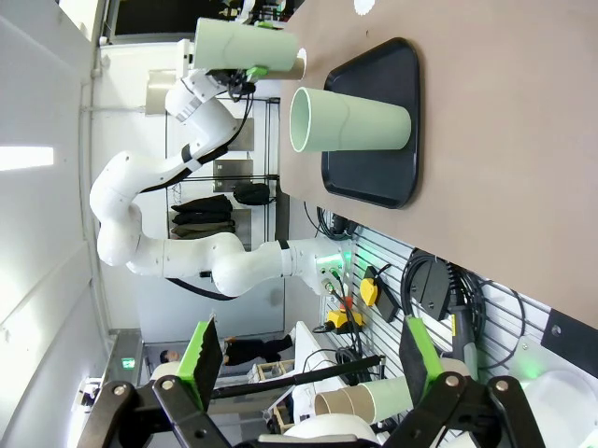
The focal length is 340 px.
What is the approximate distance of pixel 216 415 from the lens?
3.01 m

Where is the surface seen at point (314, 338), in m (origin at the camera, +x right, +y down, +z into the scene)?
(0.051, 0.377, 1.169)

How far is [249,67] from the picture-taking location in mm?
522

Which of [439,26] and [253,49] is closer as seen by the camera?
[439,26]

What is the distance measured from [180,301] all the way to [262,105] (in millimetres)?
2735

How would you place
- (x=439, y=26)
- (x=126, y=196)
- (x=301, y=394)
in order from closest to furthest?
(x=439, y=26)
(x=126, y=196)
(x=301, y=394)

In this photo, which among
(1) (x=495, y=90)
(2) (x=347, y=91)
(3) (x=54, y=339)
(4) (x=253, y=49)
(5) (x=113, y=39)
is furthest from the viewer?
(5) (x=113, y=39)

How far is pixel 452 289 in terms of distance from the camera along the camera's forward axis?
0.55m

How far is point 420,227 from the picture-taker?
1.498 ft

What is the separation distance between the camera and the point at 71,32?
2.60m

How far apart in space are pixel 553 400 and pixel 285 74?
93.7 cm

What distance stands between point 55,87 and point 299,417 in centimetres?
351.3

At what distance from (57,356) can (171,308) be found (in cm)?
170.7

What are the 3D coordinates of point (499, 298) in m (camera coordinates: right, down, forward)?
(0.322, 0.106, 0.476)

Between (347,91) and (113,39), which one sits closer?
(347,91)

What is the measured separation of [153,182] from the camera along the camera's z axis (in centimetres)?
77.0

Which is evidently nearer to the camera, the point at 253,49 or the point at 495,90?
the point at 495,90

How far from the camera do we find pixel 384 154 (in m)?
0.53

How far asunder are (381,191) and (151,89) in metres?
4.19

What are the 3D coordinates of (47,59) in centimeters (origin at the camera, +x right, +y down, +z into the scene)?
(-233.9, -160.5, 220.4)

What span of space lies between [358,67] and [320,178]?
0.961 ft

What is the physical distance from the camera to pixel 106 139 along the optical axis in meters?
3.74

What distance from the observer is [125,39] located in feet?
11.92
